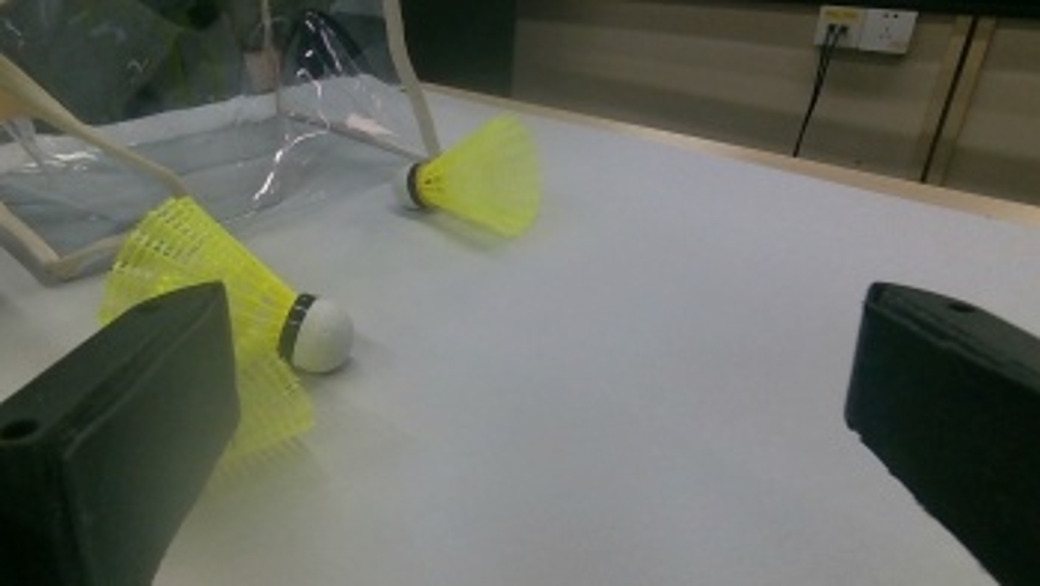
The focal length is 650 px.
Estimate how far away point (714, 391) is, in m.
0.232
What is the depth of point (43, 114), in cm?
24.7
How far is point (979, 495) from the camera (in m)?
0.075
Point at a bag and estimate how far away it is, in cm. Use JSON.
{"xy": [170, 4], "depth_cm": 30.7}
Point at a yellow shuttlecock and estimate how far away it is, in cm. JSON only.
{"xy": [476, 179], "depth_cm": 34.0}
